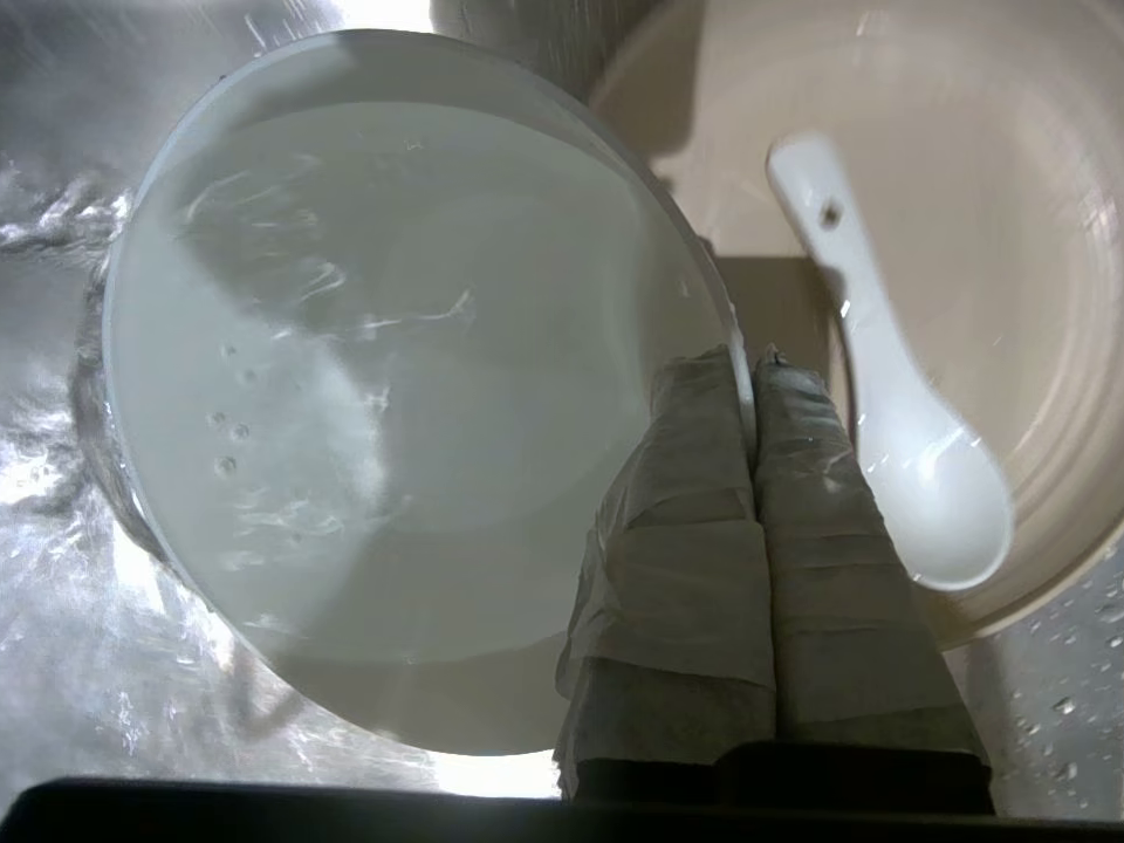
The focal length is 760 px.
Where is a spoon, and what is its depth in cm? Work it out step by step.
Location: (886, 398)
Endpoints: (787, 139), (981, 582)
Span in pixels = √((981 - 787)² + (582 - 139)²) = 484 px
True span ≈ 14.5 cm
Depth = focal length · true span / span in pixels = 760 · 14.5 / 484 = 22.8 cm
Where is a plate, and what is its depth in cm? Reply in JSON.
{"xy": [1074, 234], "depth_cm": 23.3}
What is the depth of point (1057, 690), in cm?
26.3
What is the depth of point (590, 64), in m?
0.20
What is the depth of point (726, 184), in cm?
21.9
